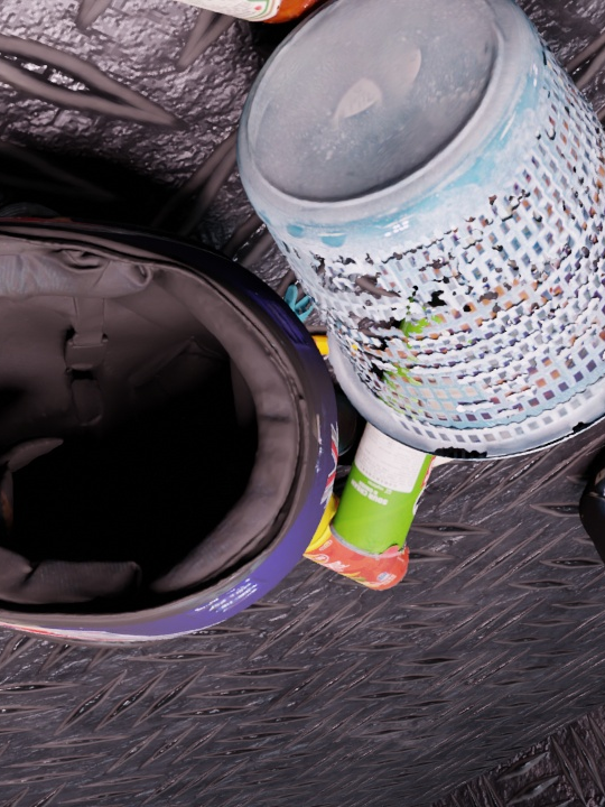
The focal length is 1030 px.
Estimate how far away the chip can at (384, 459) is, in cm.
87.8
